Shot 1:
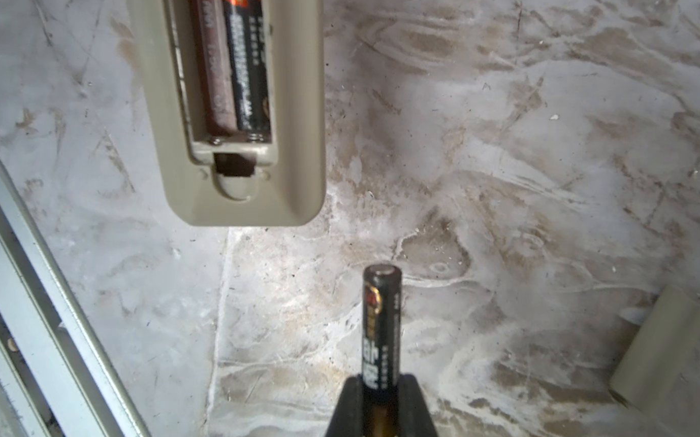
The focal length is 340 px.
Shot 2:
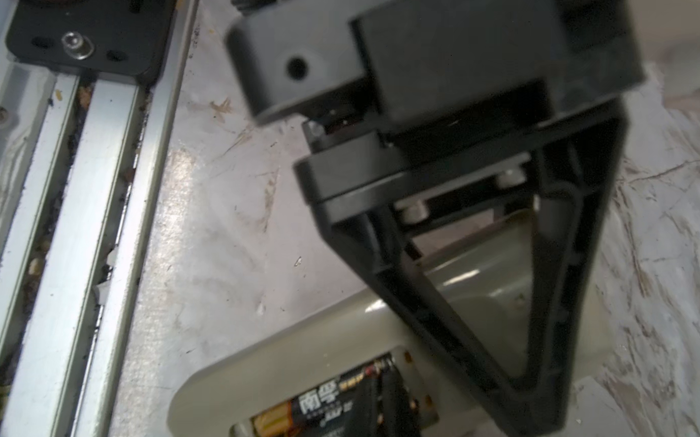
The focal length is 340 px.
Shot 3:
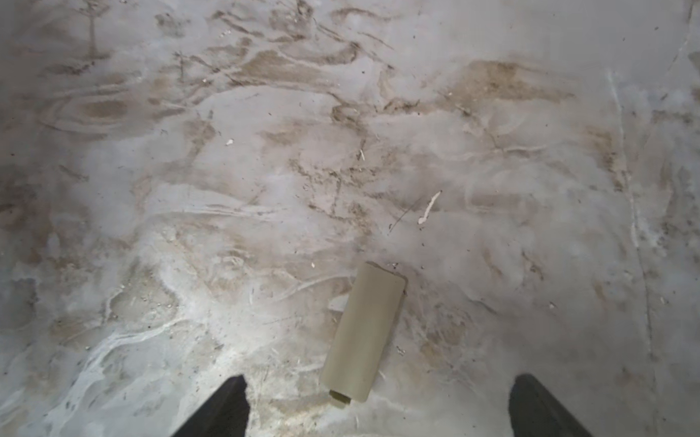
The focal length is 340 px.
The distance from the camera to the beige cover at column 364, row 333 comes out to 17.0cm.
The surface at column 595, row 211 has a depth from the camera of 16.2cm.
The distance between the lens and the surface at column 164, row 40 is 19.8cm.
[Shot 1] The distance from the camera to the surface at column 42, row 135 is 20.9cm.
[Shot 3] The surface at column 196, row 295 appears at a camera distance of 18.4cm.
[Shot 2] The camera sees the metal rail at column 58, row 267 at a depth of 19.0cm.
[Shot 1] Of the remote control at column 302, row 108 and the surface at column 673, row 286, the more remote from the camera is the surface at column 673, row 286.
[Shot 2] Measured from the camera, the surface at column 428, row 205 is 7.6cm away.
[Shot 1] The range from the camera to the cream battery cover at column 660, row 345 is 15.1cm.
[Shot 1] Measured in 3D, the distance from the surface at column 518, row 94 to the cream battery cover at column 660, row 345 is 13.0cm.
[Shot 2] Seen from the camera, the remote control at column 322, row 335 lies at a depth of 10.1cm.
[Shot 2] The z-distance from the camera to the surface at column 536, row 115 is 6.0cm.
